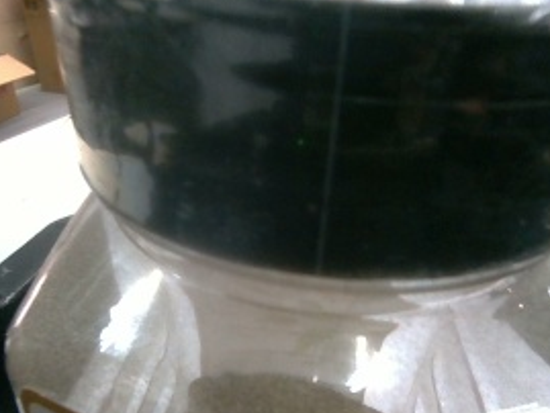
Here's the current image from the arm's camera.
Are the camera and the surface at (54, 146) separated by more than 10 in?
yes

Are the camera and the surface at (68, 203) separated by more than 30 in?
no

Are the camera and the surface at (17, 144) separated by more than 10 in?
yes

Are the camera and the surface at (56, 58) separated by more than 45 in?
yes

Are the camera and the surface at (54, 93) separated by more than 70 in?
yes

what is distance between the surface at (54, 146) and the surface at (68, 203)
0.118 m

